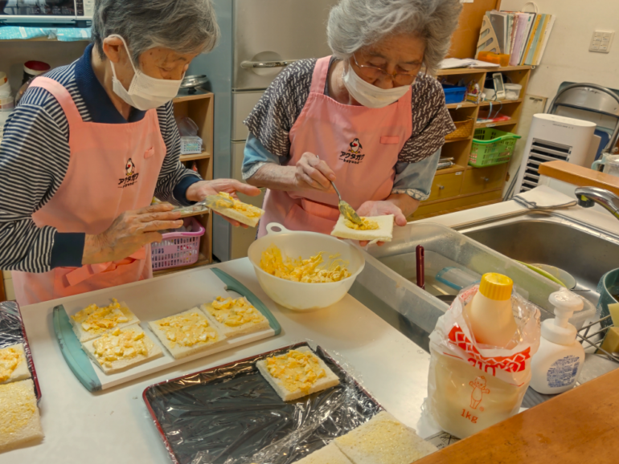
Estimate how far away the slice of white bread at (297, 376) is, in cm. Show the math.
Opposite edges: (256, 363), (338, 383)
Real size ≈ 17.5 cm
Size in pixels = √((338 − 256)² + (383 − 363)²) = 84 px
Focal length ≈ 490 px
Distance from the camera = focal length × real size / size in pixels = 490 × 17.5 / 84 = 102.1 cm
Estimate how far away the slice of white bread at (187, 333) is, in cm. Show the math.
Opposite edges: (149, 323), (226, 337)
Real size ≈ 18.3 cm
Size in pixels = √((226 − 149)² + (337 − 323)²) = 78 px
Distance from the camera = focal length × real size / size in pixels = 490 × 18.3 / 78 = 115.0 cm
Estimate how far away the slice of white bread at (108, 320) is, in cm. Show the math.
Opposite edges: (72, 328), (128, 308)
Real size ≈ 14.3 cm
Size in pixels = √((128 − 72)² + (328 − 308)²) = 59 px
Distance from the camera = focal length × real size / size in pixels = 490 × 14.3 / 59 = 118.8 cm
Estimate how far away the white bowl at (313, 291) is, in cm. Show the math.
Opposite edges: (248, 259), (364, 259)
Real size ≈ 31.9 cm
Size in pixels = 364 − 248 = 116 px
Distance from the camera = focal length × real size / size in pixels = 490 × 31.9 / 116 = 134.8 cm
